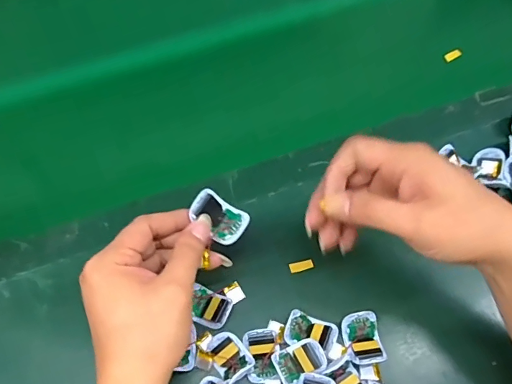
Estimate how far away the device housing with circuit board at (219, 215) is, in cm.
32.9
